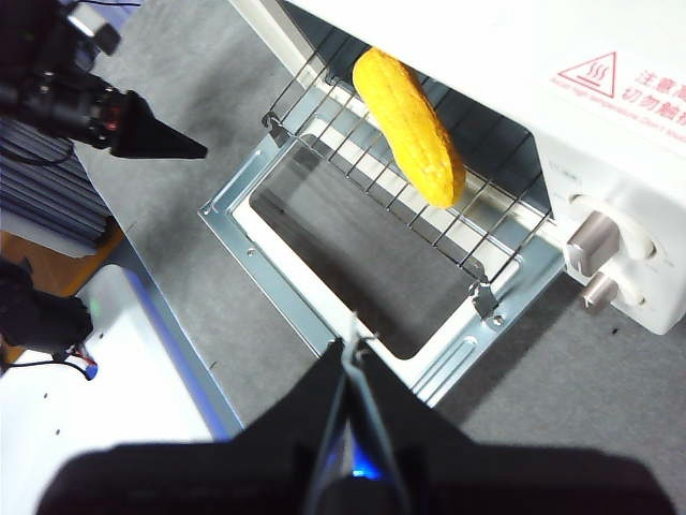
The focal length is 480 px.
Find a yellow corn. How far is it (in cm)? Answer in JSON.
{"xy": [387, 85], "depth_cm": 31.6}
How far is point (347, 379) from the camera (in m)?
0.107
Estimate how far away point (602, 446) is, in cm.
29.9
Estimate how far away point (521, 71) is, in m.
0.177
